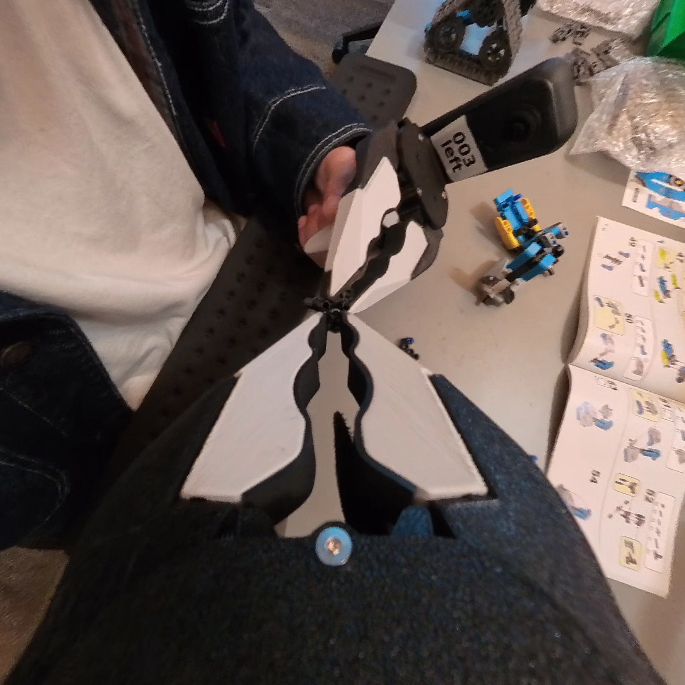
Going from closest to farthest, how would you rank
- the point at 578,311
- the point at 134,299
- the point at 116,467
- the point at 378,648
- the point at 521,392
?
the point at 378,648 → the point at 134,299 → the point at 116,467 → the point at 521,392 → the point at 578,311

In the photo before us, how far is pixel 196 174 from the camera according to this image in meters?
0.29

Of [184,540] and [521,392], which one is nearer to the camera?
[184,540]

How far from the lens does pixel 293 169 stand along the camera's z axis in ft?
0.90

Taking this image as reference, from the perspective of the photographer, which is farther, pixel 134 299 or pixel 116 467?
pixel 116 467

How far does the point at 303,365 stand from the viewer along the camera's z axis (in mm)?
99

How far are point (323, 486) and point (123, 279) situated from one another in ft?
0.78

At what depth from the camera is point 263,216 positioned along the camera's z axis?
1.098ft

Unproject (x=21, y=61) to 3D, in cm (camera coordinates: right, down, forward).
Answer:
(-15.1, -13.2, 14.6)

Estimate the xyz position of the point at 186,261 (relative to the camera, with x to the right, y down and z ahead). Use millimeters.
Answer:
(-146, -76, 290)

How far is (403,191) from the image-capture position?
0.21m

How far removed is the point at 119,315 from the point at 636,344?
1.524 feet

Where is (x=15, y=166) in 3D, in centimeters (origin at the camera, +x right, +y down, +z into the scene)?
(-16.6, -8.9, 15.6)

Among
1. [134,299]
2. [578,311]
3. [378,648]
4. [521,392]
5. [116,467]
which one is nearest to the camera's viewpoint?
[378,648]

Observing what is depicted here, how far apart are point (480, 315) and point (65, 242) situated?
0.35 metres

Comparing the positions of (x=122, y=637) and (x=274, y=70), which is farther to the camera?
(x=274, y=70)

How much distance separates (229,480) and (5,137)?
207 millimetres

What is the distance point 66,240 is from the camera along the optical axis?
0.19 m

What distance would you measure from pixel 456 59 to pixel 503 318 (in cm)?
34.2

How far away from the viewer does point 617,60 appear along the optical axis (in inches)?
16.19

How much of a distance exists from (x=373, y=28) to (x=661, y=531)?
1546 millimetres

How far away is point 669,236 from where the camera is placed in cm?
37.1

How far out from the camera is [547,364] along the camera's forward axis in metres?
0.33
